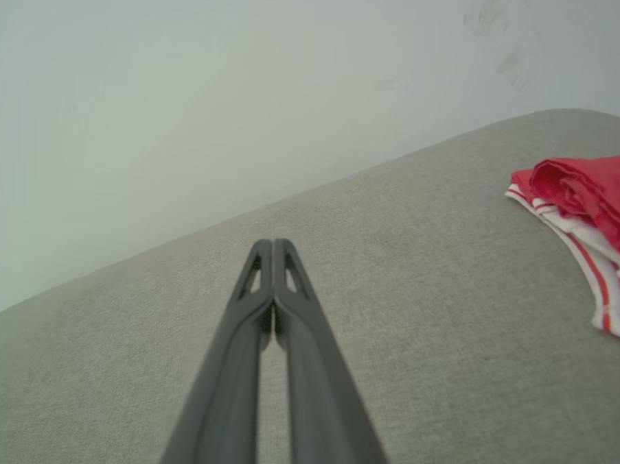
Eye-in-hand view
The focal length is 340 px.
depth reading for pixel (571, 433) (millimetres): 170
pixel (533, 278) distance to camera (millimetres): 242
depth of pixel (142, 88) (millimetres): 573
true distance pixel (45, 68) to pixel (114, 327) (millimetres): 520
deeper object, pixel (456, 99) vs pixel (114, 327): pixel (456, 99)
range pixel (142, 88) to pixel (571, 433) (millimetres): 689
